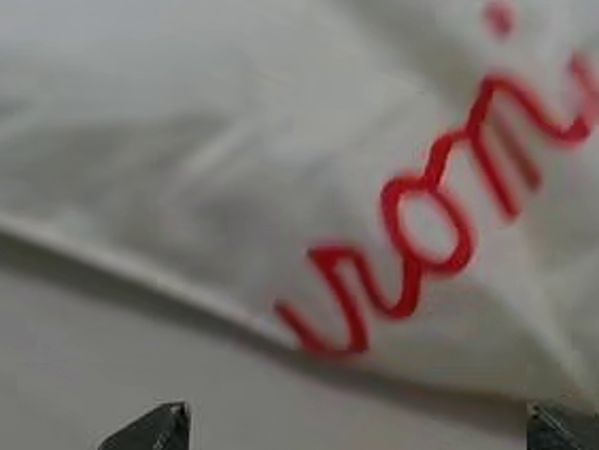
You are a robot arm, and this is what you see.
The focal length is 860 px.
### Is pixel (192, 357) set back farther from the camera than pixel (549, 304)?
Yes

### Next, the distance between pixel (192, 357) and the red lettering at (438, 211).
6.8 cm

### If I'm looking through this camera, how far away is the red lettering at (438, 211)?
16.4 cm from the camera.

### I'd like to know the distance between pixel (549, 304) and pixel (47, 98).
They're about 10.6 cm apart.

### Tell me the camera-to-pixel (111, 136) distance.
I'd say 17.5 cm.

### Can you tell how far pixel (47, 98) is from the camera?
Approximately 17.8 cm.

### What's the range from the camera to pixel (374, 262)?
The depth is 16.6 cm.

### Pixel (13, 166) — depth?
I'd say 18.1 cm.

